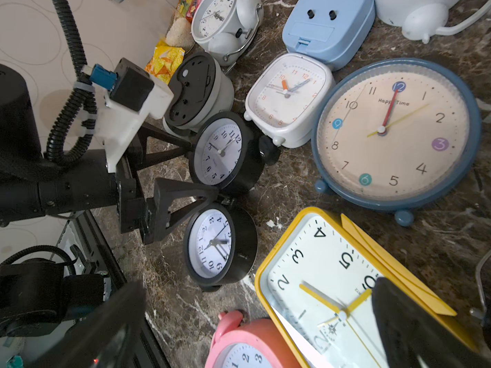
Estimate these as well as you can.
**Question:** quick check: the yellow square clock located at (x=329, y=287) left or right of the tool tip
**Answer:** Right, no doubt.

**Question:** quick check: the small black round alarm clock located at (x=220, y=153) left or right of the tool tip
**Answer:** Left, no doubt.

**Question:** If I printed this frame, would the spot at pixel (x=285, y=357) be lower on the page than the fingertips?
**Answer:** Yes.

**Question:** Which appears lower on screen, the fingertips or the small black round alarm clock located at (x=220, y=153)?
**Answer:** The fingertips are lower in the picture.

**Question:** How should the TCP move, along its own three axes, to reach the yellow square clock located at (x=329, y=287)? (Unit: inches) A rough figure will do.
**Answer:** Go 2 inches right, 3 inches down and 3 inches forward.

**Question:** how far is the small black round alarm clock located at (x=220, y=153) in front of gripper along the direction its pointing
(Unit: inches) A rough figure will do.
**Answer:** Something like 8 inches.

